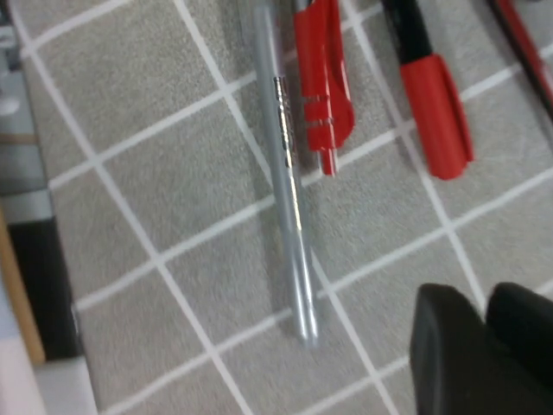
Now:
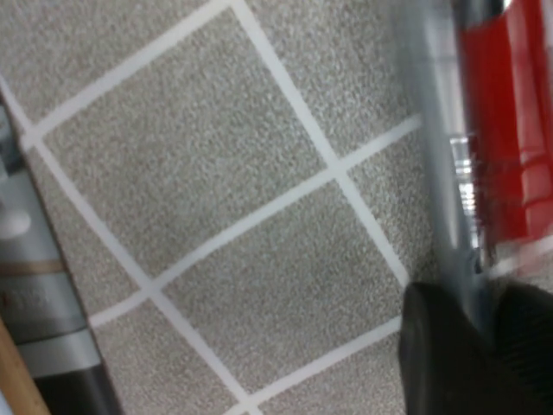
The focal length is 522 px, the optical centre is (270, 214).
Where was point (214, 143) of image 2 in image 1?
[147, 66]
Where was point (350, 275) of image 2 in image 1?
[231, 166]
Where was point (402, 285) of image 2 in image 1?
[266, 177]
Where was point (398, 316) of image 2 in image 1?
[264, 198]
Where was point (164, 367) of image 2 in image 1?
[99, 225]
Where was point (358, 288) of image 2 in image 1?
[237, 176]
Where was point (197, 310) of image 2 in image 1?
[126, 183]
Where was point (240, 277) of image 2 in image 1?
[158, 161]
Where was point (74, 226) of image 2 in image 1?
[48, 113]
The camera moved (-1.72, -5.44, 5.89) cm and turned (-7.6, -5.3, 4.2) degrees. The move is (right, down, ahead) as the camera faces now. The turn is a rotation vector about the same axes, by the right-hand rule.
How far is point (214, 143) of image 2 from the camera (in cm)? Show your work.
Match in image 1: (147, 66)
Lens distortion: small
Without the rotation = (147, 66) rotated by (7.6, 5.3, -4.2) degrees = (179, 0)
Shift in y = 0 − 143 = -143 px
Pixels from centre = 0 − 214 = -214 px
Depth = (focal length × move down − pixels from centre × move ahead) / shift = (522 × (-5.44) − (-214) × 5.89) / (-143) = (-2839.68 − (-1260.46)) / (-143) = -1579.22 / (-143) = 11.0 cm
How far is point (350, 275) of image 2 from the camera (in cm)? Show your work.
Match in image 1: (231, 166)
Lens distortion: small
Without the rotation = (231, 166) rotated by (7.6, 5.3, -4.2) degrees = (273, 96)
Shift in y = 96 − 275 = -179 px
Pixels from centre = 96 − 214 = -118 px
Depth = (focal length × move down − pixels from centre × move ahead) / shift = (522 × (-5.44) − (-118) × 5.89) / (-179) = (-2839.68 − (-695.02)) / (-179) = -2144.66 / (-179) = 12.0 cm
